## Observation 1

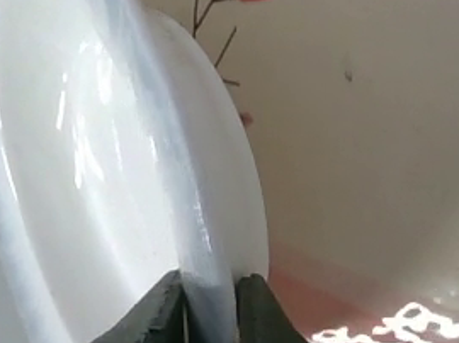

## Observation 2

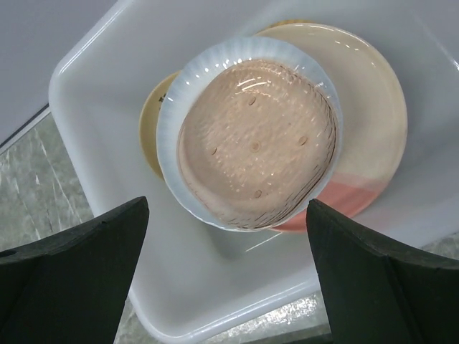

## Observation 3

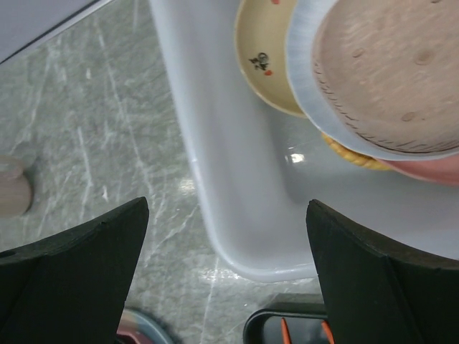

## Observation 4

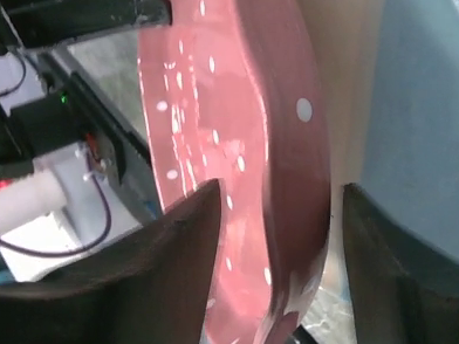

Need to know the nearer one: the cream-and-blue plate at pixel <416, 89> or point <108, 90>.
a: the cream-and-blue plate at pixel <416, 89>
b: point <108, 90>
a
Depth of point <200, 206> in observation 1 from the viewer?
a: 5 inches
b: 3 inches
a
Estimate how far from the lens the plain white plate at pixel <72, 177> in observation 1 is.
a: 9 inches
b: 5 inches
a
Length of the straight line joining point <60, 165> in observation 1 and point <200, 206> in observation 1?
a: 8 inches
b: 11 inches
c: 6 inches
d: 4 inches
d
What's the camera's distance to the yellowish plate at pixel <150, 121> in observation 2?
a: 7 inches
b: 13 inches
b
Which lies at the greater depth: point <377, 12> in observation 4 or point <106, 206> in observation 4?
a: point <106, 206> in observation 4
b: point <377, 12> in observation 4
a
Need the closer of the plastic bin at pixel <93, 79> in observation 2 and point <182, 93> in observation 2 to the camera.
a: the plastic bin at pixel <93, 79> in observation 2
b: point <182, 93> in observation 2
b
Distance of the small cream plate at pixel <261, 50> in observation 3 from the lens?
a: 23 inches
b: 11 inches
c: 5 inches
b
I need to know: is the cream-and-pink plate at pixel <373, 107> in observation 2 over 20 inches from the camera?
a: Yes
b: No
b
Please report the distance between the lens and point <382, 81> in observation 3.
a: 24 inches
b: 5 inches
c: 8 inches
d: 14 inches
c
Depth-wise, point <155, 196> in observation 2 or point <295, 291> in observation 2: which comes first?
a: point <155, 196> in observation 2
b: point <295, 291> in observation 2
b
